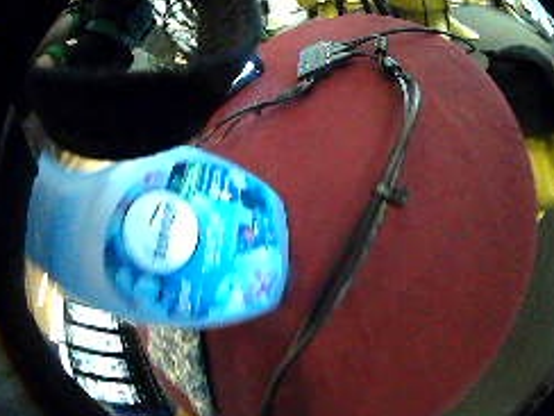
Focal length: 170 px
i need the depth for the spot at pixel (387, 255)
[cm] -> Roughly 8.2 cm from the viewpoint.
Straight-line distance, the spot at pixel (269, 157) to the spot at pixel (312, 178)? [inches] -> 2.5 in or so.
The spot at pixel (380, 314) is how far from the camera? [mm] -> About 74 mm from the camera.
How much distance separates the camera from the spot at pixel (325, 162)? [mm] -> I'd say 130 mm.
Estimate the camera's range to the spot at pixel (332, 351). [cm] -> The camera is 8.3 cm from the spot at pixel (332, 351).
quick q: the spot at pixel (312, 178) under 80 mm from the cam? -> no
